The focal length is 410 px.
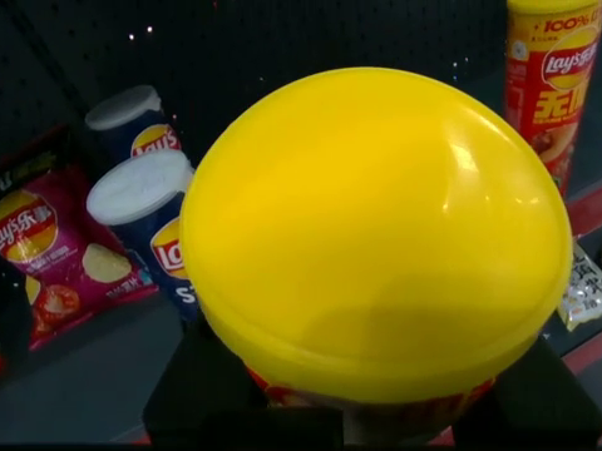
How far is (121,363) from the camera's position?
1.440 ft

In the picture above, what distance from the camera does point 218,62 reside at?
1.711 ft

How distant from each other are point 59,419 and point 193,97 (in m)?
0.384

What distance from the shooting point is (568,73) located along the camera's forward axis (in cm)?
34.3

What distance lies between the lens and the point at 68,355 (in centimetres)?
47.2

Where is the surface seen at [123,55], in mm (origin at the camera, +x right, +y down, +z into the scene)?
(-202, -193, 483)

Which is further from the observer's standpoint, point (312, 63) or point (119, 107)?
point (312, 63)

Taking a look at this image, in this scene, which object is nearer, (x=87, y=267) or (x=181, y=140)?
(x=87, y=267)

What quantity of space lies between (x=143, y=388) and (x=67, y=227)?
203 millimetres

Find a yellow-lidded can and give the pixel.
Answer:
(374, 238)

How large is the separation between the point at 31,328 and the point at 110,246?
0.144 meters

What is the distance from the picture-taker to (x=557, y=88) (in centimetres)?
35.1

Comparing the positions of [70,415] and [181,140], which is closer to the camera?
[70,415]

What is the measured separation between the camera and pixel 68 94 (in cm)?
48.4

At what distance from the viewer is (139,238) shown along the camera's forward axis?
10.50 inches

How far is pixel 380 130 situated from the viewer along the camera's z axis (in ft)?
0.258

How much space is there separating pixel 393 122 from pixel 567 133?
1.244 feet

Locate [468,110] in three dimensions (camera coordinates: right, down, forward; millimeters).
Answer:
(33, -22, 81)
